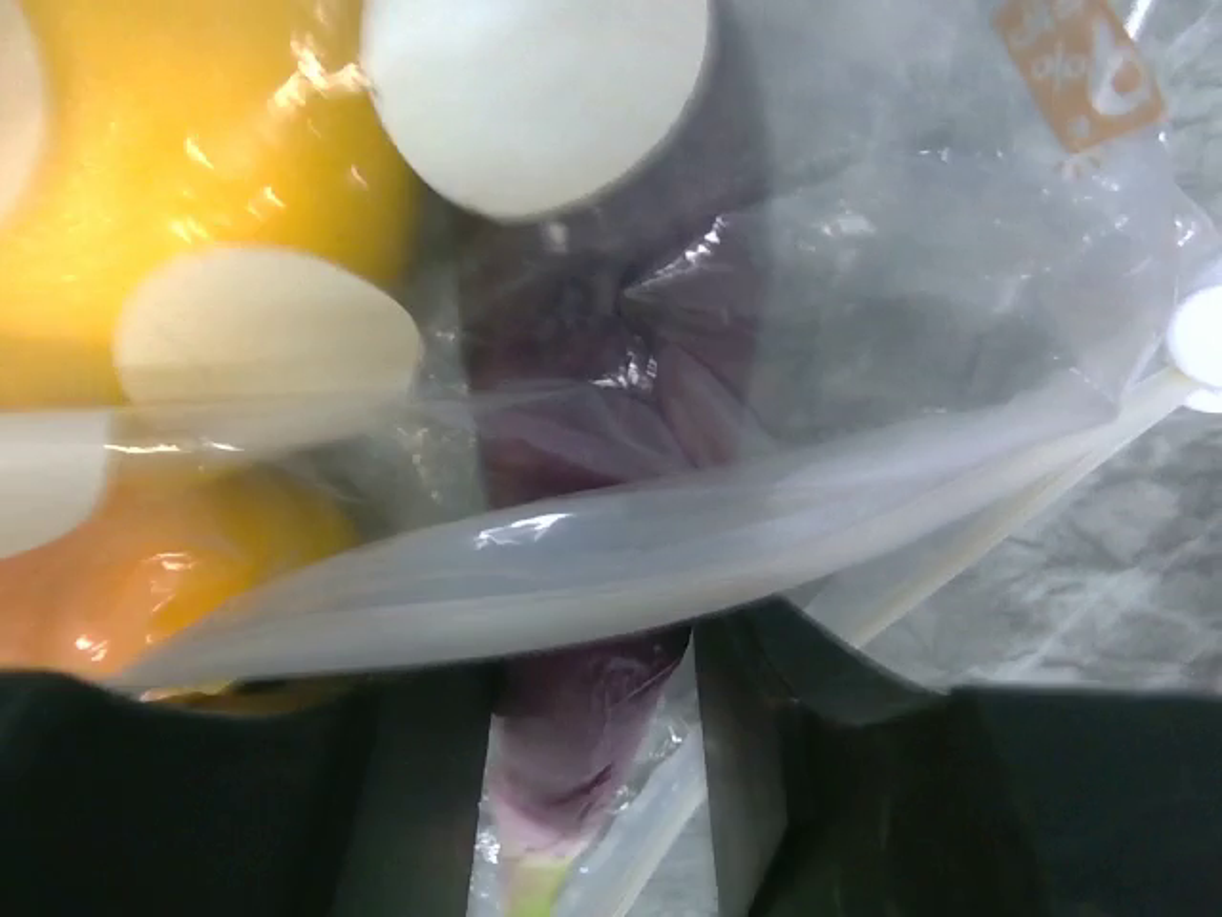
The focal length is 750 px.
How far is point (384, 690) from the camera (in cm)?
7.2
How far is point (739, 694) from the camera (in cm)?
7.0
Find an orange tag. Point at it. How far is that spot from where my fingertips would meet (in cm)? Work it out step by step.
Where the fingertips would meet: pixel (598, 547), depth ≈ 14.9 cm
Orange tag: pixel (1074, 65), depth ≈ 12.8 cm
Ahead = object depth - fingertip depth = 12.8 - 14.9 = -2.1 cm
Right of the fingertips ≈ 8.3 cm
Down from the fingertips ≈ -8.6 cm
Distance = √(ahead² + right² + down²) = √((-2.1)² + 8.3² + (-8.6)²) = 12.1 cm
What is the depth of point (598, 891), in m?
0.176
